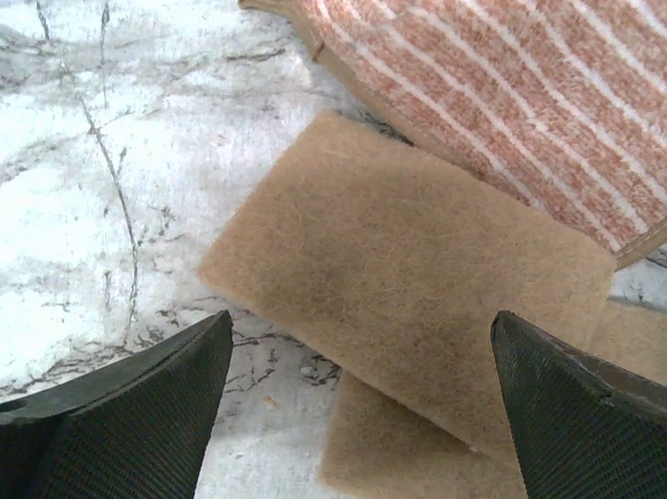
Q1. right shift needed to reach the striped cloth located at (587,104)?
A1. yes

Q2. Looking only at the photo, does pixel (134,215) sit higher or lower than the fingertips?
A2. higher

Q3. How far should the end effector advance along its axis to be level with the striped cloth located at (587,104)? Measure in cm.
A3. 9 cm

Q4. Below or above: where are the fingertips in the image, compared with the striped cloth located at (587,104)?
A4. below

